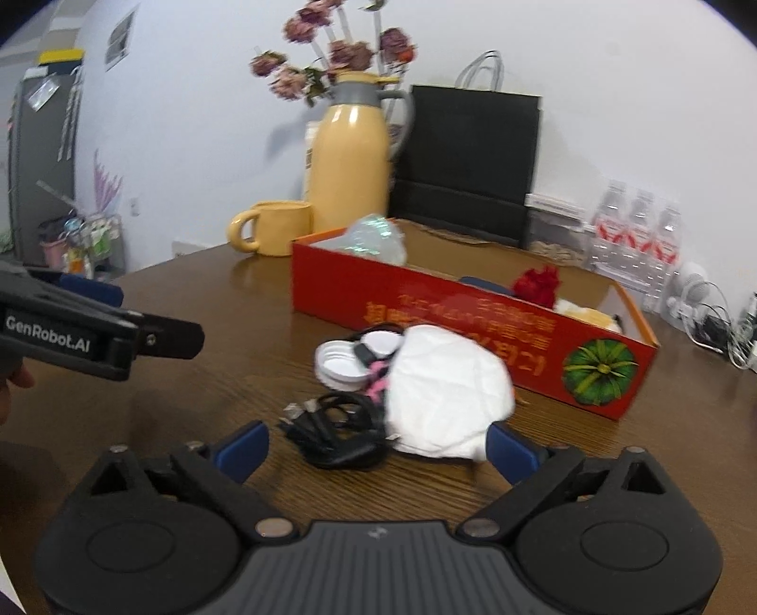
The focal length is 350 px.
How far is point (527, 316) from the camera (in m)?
0.239
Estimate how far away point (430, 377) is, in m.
0.216
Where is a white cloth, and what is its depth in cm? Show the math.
Location: (450, 387)
Edge pixels: (388, 382), (513, 408)
Size in the image = √((513 − 388)² + (408 − 382)²) = 128 px
Actual size ≈ 7.9 cm
Distance = focal length × actual size / size in the image = 350 × 7.9 / 128 = 21.6 cm
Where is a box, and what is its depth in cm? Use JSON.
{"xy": [579, 364], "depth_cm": 23.3}
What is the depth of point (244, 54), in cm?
74.7
